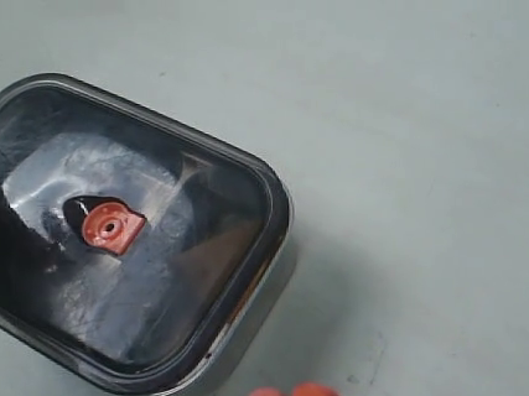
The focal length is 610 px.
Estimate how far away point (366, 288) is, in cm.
38.1
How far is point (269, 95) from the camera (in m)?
0.46
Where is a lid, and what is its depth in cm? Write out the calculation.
Pixel: (96, 225)
Opposite edges: (22, 338), (163, 117)
Span in pixels = √((163 - 22)² + (338 - 117)²) = 262 px
Actual span ≈ 15.3 cm
Distance from the camera = focal length × actual span / span in pixels = 610 × 15.3 / 262 = 35.6 cm
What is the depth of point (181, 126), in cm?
36.9
